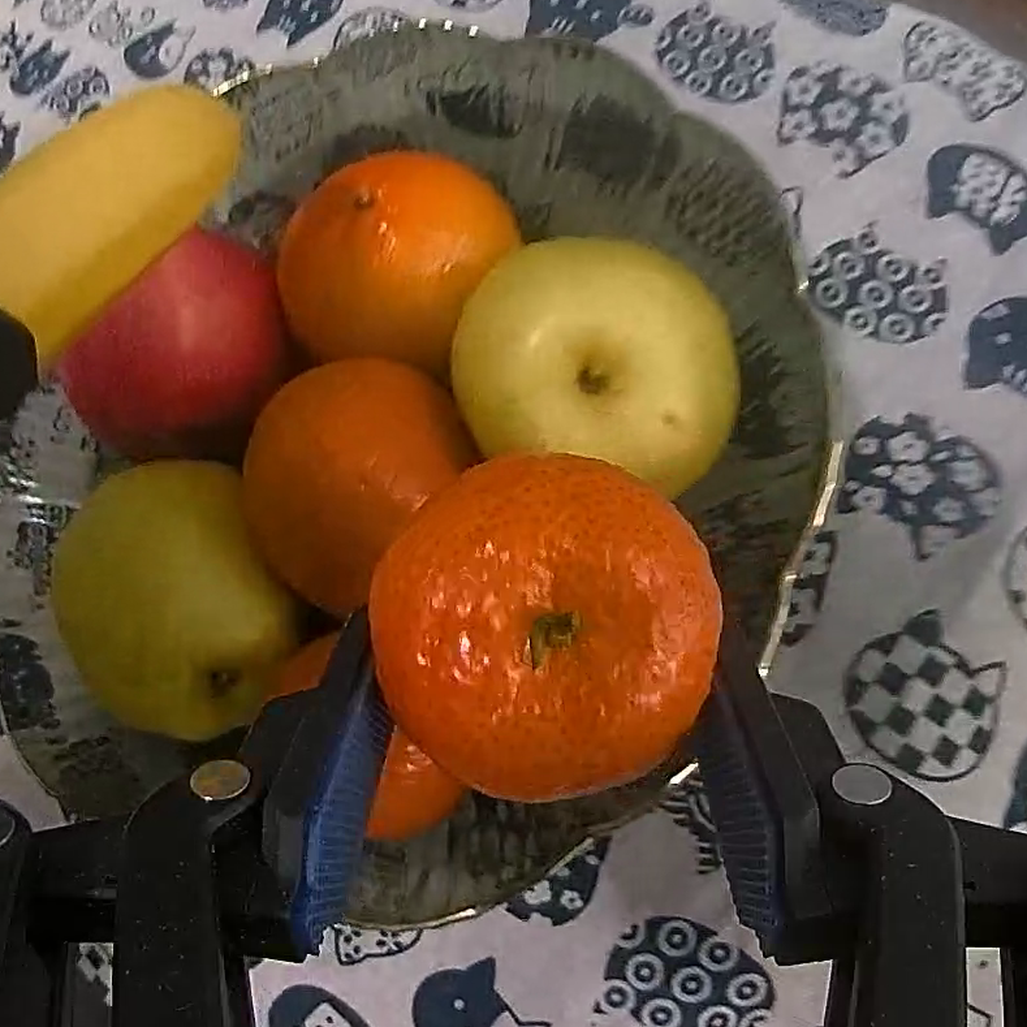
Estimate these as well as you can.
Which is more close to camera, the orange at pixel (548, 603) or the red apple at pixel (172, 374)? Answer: orange
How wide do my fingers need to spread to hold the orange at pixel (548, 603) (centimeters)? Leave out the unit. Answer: 4.3
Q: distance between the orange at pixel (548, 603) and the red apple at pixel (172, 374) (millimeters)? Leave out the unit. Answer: 146
